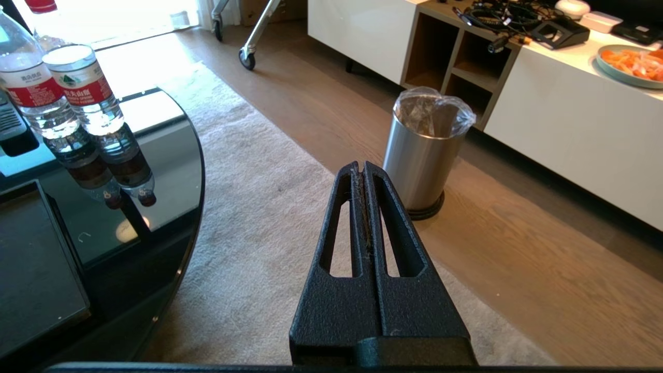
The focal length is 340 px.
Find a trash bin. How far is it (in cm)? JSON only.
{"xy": [433, 119], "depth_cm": 94.8}
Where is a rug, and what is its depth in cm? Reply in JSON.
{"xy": [268, 183], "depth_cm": 109.9}
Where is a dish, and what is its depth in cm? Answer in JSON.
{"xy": [627, 78], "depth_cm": 78.6}
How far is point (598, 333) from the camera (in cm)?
81.5
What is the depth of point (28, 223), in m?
0.443
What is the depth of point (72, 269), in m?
0.399
